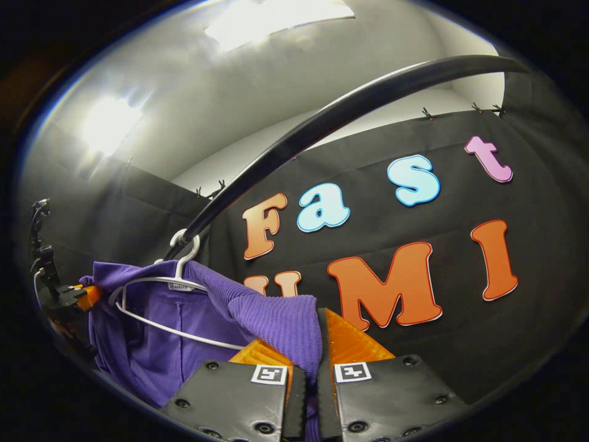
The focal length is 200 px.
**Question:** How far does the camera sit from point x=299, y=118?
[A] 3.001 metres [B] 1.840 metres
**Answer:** B

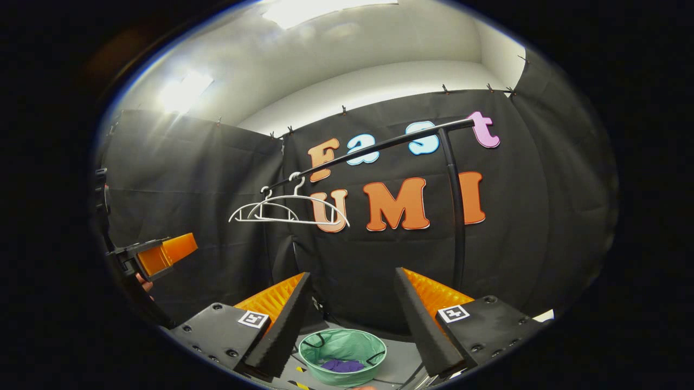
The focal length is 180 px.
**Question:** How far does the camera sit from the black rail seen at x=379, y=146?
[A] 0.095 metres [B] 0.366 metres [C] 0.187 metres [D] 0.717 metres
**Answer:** B

